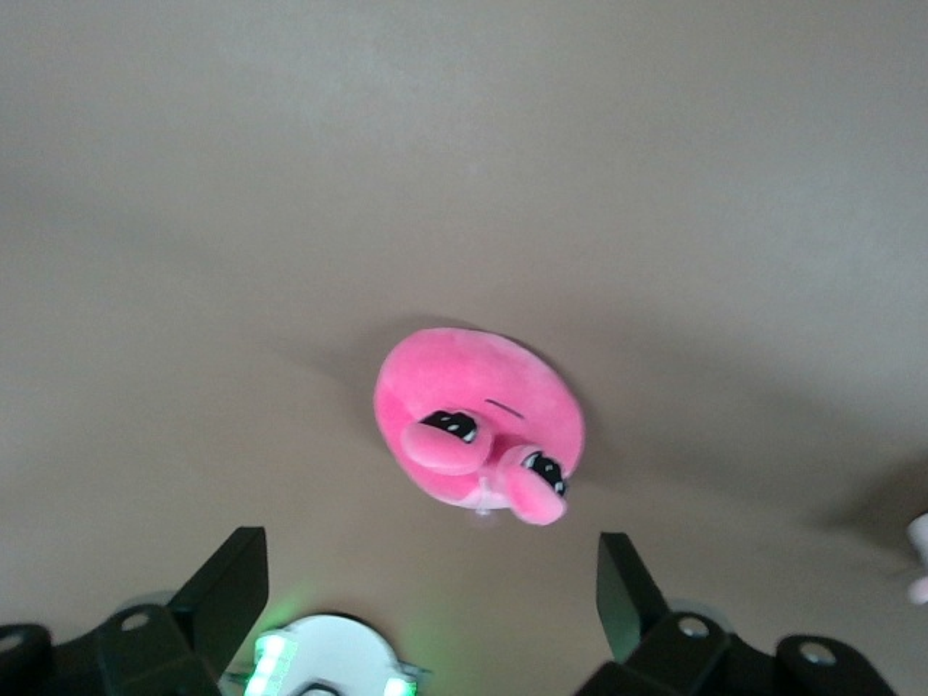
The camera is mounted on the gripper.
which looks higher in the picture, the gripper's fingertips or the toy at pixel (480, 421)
The toy at pixel (480, 421)

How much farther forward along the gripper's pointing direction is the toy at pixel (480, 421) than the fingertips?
24.5 cm

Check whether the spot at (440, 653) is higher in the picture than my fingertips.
No

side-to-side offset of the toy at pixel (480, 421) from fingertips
Right by 1.9 cm

